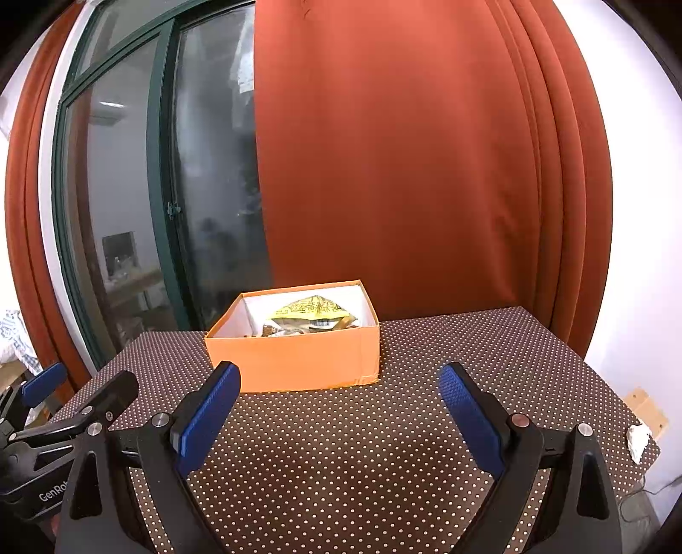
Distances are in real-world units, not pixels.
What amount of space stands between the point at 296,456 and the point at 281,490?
5.6 centimetres

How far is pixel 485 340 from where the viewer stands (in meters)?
0.495

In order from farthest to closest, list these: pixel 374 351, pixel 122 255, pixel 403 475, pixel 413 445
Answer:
1. pixel 122 255
2. pixel 374 351
3. pixel 413 445
4. pixel 403 475

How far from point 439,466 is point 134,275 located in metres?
1.166

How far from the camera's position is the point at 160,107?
0.543 m

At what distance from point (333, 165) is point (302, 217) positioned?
5.15 inches

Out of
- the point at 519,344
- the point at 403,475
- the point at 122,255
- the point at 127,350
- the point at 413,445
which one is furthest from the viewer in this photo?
the point at 122,255

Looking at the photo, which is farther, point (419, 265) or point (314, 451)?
point (419, 265)

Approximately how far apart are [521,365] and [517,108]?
57.6 cm

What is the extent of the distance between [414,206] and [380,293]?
213mm

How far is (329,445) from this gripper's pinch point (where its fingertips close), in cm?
24.3

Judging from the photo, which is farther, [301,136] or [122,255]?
[122,255]

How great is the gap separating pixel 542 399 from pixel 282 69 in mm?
801

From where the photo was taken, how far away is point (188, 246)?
781 millimetres

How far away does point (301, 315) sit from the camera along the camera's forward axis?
469mm

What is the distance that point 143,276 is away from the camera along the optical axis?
839mm

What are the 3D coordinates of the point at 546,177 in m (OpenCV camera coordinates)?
(0.484, -0.265, 0.431)

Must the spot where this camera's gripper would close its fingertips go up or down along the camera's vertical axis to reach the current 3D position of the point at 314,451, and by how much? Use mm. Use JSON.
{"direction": "down", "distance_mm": 172}

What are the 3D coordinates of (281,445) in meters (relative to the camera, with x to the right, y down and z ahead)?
(-0.078, 0.209, 0.307)

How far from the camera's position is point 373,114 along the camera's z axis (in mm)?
456

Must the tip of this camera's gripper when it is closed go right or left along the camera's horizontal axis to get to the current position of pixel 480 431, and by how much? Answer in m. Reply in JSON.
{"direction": "right", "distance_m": 0.046}

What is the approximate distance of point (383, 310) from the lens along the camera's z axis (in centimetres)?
62.8

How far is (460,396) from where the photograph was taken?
0.287 ft

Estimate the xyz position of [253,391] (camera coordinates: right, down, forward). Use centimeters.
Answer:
(-14.9, 17.5, 41.7)

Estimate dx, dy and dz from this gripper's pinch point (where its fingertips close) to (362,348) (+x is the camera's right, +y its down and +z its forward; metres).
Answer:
(0.033, 0.051, 0.264)

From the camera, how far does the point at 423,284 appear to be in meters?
0.598

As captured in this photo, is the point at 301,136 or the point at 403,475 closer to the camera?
the point at 403,475
